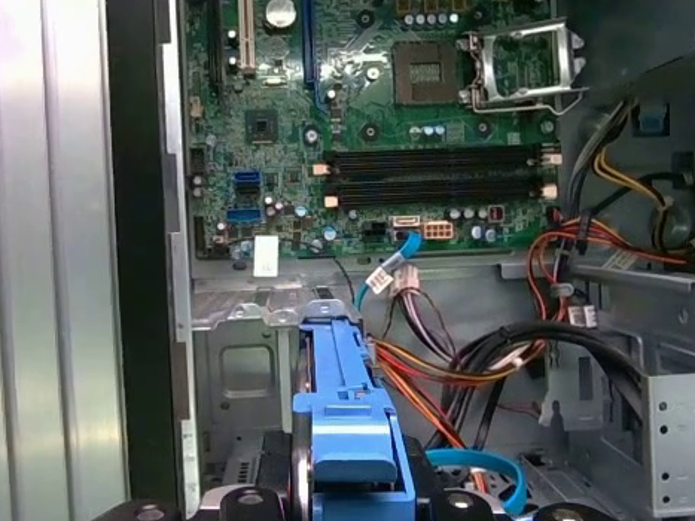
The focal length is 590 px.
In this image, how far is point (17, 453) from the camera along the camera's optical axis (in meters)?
0.397

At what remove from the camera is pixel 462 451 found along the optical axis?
0.300 metres

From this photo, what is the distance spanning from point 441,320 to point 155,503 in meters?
0.321

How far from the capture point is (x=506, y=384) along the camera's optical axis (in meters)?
0.423

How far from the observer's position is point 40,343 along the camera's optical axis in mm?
394

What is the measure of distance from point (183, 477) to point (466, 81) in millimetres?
296

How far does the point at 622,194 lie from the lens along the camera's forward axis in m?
0.416

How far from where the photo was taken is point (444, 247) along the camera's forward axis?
0.399 m

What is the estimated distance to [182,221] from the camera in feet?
0.767

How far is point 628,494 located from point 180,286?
279mm

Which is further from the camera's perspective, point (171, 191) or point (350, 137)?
point (350, 137)

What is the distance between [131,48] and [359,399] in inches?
6.39

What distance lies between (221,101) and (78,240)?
138 millimetres

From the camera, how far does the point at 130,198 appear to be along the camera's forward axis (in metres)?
0.224

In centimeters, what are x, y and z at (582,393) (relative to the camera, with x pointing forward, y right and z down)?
(36.7, 14.0, 7.9)

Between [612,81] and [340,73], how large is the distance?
0.536ft

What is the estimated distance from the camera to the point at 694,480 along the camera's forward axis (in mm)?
265

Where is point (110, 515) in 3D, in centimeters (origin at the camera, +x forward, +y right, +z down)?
(10.2, -4.2, 4.5)

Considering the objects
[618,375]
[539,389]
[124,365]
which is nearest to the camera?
[124,365]

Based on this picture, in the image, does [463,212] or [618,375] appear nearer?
[618,375]

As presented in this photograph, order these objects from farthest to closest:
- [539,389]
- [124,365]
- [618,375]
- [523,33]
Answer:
[539,389] > [523,33] > [618,375] > [124,365]

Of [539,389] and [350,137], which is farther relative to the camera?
[539,389]

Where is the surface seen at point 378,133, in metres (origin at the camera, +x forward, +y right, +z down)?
(0.388, 0.020, -0.084)
